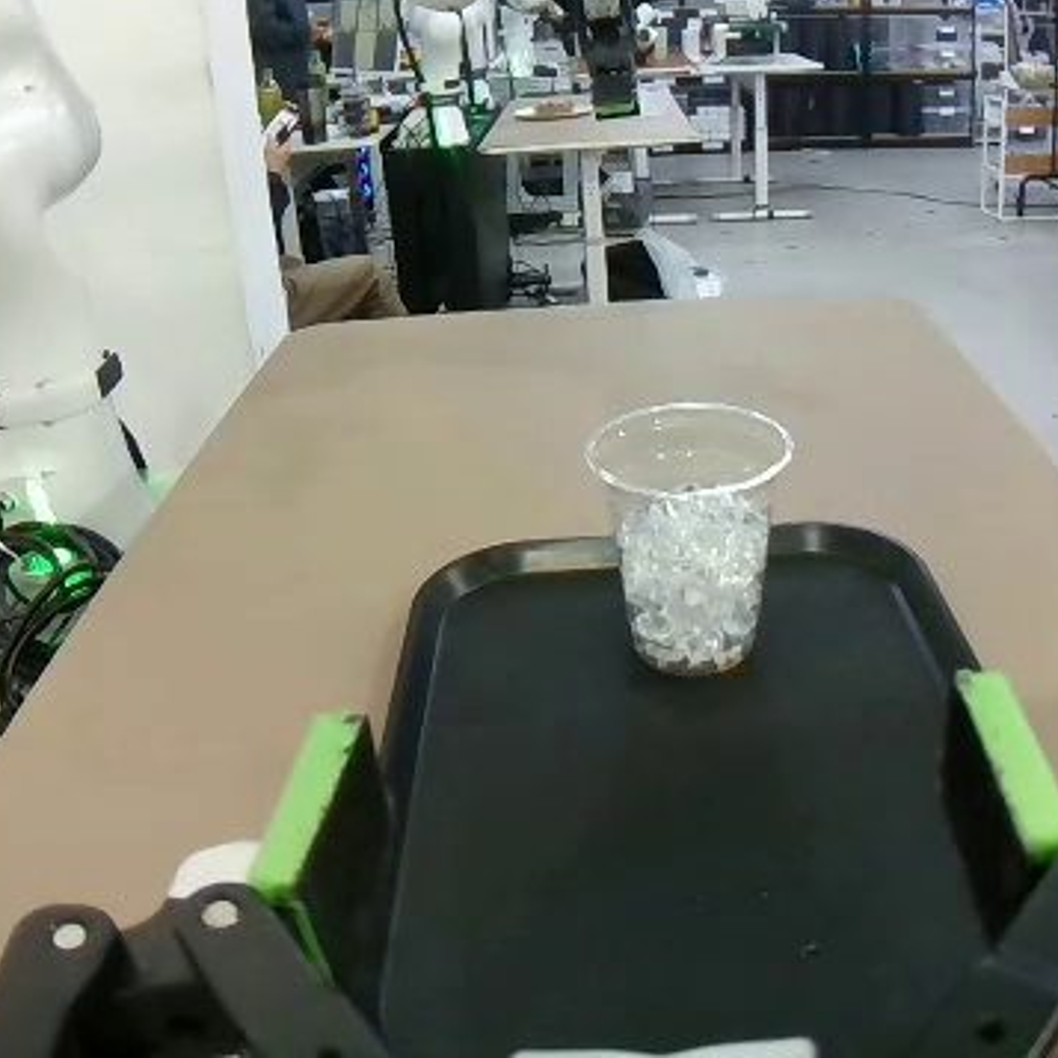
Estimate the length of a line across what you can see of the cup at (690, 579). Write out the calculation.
Real size ≈ 12.1 cm
Endpoints: (690, 404), (690, 674)
Size in the image = 674 - 404 = 270 px
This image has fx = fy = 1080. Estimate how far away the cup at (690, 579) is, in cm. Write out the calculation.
Depth = focal length · real size / size in the image = 1080 · 12.1 / 270 = 48.4 cm
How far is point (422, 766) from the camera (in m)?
0.431
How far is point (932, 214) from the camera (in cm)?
468.6
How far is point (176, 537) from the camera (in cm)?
64.1
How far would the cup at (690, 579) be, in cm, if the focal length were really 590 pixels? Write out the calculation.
Depth = focal length · real size / size in the image = 590 · 12.1 / 270 = 26.4 cm
